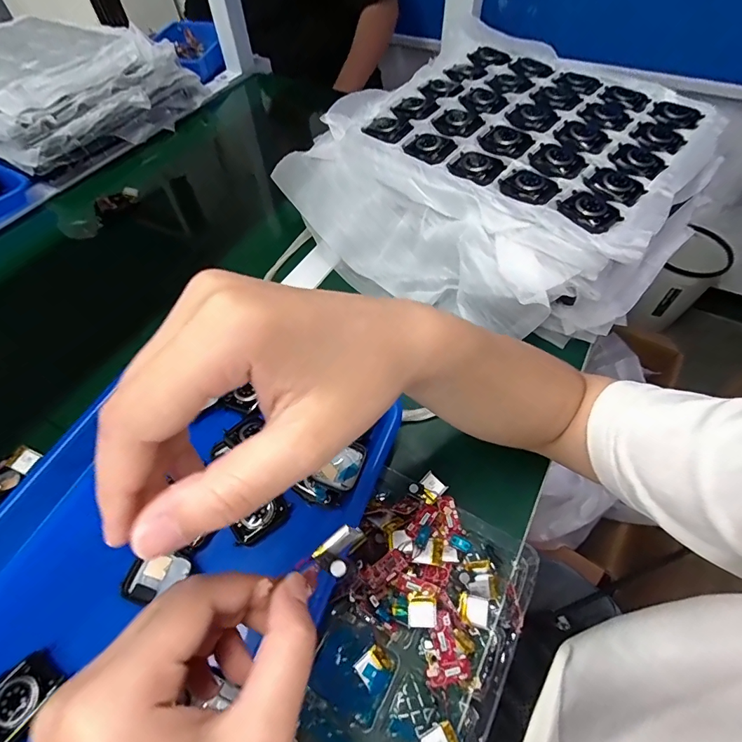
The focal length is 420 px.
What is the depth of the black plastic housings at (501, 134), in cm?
40.7
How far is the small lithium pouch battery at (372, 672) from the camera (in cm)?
27.5
